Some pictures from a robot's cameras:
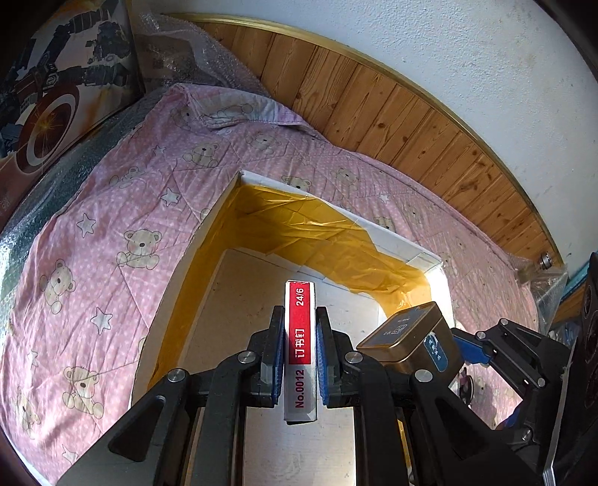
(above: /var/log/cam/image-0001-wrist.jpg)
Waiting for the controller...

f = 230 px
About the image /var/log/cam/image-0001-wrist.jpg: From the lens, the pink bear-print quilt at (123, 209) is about 230 mm away.
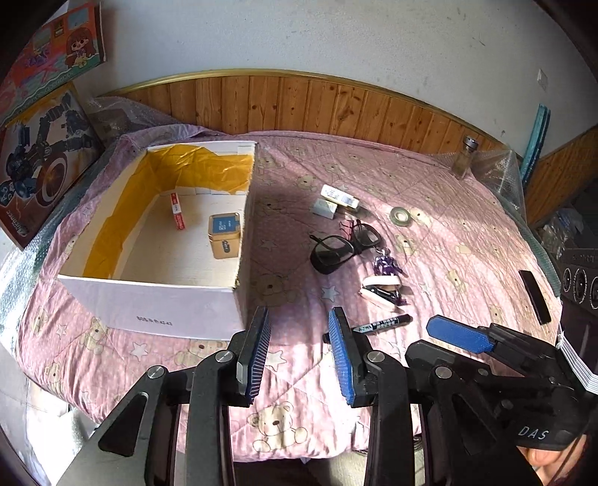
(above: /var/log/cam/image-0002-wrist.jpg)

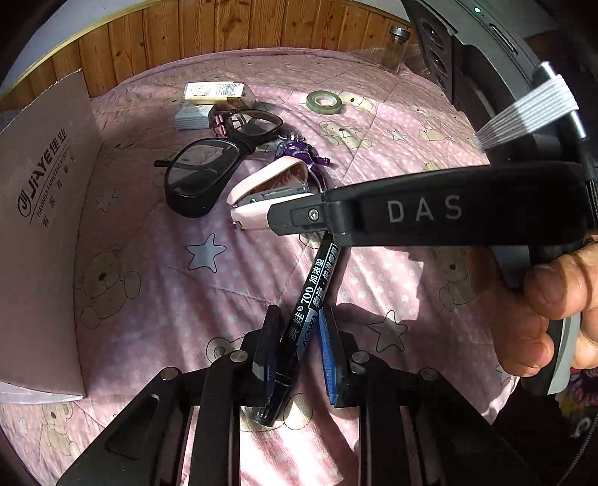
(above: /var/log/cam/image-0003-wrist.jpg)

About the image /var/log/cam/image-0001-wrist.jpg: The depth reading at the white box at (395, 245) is 212 mm.
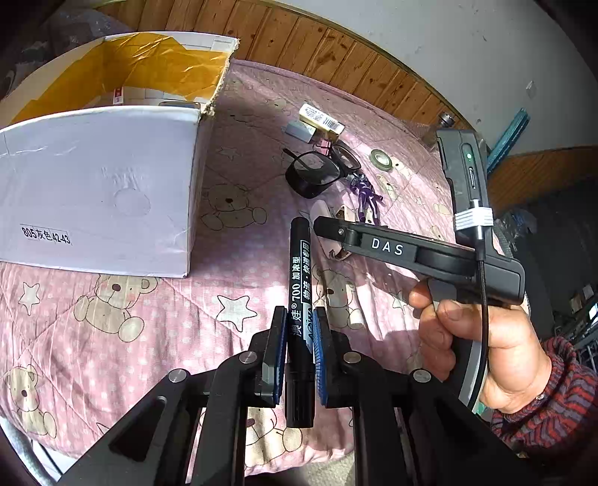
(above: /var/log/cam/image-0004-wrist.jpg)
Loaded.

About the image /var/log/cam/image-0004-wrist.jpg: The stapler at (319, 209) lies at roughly 244 mm from the camera.
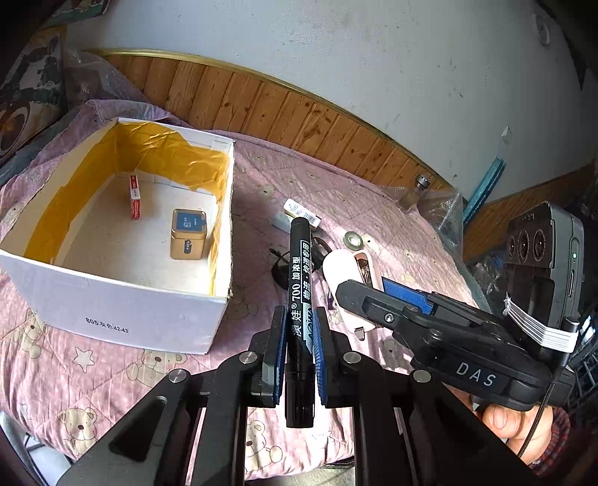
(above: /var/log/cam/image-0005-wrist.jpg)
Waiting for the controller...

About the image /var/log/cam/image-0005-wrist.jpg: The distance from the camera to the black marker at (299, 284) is 130 mm.
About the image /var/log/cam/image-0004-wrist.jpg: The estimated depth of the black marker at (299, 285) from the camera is 129 mm.
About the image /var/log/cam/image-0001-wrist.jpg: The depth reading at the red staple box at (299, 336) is 100 mm.
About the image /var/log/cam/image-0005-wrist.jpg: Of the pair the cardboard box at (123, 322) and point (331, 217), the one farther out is point (331, 217).
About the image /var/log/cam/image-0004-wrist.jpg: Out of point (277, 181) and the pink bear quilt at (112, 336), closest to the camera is the pink bear quilt at (112, 336).
